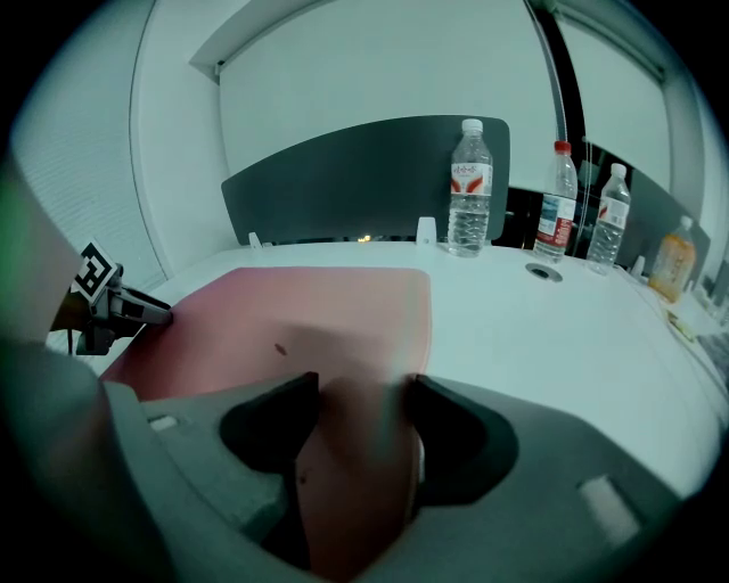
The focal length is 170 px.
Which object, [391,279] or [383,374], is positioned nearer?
[383,374]

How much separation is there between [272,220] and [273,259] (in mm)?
150

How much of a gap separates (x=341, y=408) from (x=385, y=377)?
3.8 centimetres

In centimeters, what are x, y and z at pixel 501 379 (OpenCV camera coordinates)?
(9.8, 6.6, 9.8)

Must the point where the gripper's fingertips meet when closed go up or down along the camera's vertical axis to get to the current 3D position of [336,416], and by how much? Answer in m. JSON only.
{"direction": "down", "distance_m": 0.038}

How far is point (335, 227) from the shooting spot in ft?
1.313

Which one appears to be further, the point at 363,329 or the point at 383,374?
the point at 363,329

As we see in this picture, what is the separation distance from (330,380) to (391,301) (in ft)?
0.353

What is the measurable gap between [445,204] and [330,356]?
1.081 ft

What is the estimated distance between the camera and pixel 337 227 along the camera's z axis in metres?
0.399

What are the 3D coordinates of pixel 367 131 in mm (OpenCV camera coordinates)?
(1, -302, 260)

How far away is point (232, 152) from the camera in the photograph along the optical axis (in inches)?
20.65

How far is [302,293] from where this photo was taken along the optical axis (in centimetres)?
22.5

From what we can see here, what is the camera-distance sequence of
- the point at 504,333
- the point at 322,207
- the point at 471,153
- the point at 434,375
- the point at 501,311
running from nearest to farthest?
the point at 434,375 < the point at 504,333 < the point at 501,311 < the point at 471,153 < the point at 322,207

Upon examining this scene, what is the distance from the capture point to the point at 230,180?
1.330 ft

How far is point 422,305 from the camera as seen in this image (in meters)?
0.179

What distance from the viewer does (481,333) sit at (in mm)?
138

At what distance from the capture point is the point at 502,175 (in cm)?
22.6

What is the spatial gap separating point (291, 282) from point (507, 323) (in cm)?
28.6

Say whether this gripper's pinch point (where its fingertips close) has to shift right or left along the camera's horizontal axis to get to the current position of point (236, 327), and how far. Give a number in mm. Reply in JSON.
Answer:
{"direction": "left", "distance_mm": 149}

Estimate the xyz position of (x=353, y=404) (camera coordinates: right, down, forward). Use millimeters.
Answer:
(-8, 75, 99)

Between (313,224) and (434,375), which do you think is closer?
(434,375)

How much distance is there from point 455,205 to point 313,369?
30.1 cm

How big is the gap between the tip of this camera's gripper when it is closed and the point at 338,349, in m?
0.038

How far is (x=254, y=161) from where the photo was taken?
53.3 cm

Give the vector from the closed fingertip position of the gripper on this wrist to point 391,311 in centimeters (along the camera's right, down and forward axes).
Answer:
(3.2, -3.0, 7.0)

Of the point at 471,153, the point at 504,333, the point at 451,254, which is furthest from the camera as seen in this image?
the point at 451,254
